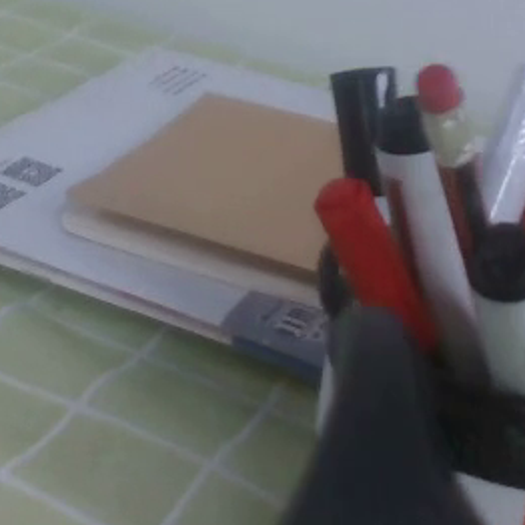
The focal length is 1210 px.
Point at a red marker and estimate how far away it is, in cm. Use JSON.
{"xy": [373, 265], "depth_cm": 25.2}
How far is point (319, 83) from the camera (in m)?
0.656
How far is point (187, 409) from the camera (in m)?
0.383
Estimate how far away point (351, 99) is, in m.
0.282
